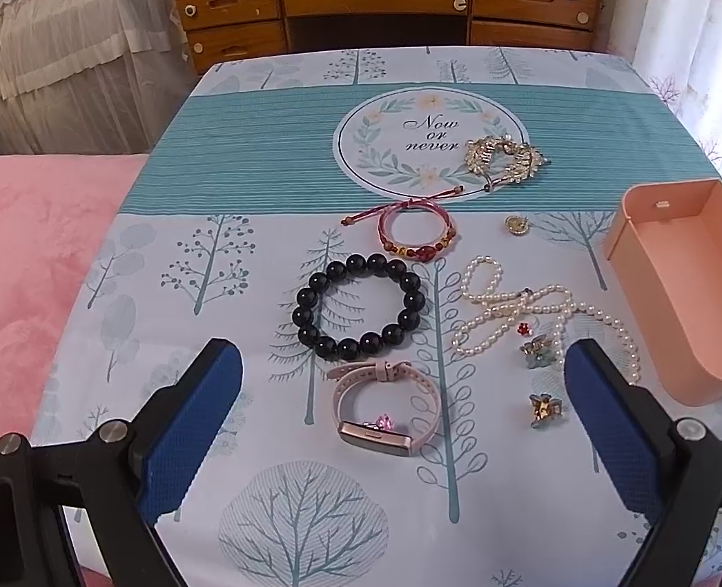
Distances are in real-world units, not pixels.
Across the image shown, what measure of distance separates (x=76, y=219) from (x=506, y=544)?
2.398 feet

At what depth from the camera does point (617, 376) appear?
8.9 centimetres

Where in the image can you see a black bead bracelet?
(359,306)

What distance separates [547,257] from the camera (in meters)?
0.313

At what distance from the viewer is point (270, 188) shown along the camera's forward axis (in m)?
0.392

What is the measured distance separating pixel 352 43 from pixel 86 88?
924mm

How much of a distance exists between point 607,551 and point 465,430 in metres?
0.123

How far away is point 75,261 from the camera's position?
542mm

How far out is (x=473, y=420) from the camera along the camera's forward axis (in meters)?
0.252

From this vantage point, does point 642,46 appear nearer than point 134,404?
No

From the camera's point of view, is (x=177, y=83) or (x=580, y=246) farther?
(x=177, y=83)

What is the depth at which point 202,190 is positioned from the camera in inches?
15.86

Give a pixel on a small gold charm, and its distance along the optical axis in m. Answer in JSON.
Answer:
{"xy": [516, 226], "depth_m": 0.329}

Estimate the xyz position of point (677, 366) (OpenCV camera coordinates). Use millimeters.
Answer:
(203, 58, 219)

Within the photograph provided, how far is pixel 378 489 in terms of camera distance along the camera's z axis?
0.235m

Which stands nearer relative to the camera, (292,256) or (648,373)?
(648,373)

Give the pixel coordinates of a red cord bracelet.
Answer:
(416, 233)

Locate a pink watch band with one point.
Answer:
[383,409]

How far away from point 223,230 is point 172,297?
7.8 cm

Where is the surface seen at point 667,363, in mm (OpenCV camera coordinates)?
(204, 58, 230)

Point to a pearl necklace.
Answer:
[520,312]

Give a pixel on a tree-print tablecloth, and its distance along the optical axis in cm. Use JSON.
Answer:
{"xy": [292, 530], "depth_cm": 22.6}

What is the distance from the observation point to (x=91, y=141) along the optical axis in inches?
49.83
